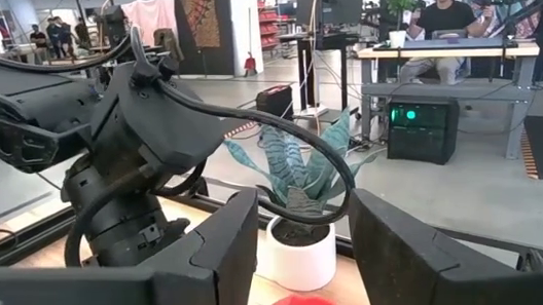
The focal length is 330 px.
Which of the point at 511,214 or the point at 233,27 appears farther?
the point at 233,27

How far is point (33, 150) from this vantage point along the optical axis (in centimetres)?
22.1

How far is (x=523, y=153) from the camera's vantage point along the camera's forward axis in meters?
2.854

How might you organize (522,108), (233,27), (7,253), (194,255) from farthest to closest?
(233,27) > (522,108) > (7,253) > (194,255)

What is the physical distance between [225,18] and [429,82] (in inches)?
140.76

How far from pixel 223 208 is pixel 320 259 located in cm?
39.8

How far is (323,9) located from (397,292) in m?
3.606

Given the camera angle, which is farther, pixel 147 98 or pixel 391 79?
pixel 391 79

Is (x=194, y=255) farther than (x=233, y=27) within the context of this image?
No

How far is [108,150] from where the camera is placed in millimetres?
218

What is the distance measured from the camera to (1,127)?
22.2cm

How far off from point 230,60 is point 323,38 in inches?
104.02

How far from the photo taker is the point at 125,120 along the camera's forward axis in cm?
19.5

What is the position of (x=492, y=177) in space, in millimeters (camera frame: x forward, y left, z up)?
(2589, -1757, -197)

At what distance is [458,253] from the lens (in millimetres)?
63

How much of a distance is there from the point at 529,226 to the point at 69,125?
2.503 metres

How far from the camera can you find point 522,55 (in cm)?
255.4

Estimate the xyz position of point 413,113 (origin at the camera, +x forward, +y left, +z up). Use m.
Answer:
(2.966, -1.293, 0.354)

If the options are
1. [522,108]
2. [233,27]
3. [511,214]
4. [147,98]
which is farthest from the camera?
[233,27]

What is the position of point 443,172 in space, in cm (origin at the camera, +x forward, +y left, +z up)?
(274.5, -144.8, -16.5)

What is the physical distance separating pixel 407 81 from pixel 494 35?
0.837 metres

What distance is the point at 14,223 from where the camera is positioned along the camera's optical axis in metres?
0.677

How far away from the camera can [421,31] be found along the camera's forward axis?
3114 mm
